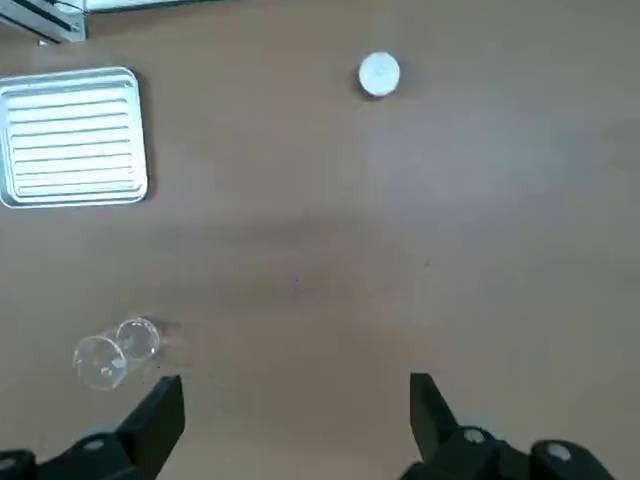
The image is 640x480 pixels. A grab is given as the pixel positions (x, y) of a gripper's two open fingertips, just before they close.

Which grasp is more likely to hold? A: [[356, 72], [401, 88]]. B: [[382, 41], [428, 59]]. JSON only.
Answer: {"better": "A", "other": "misses"}

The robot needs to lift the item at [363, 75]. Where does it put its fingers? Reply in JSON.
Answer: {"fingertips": [[352, 80], [406, 79]]}

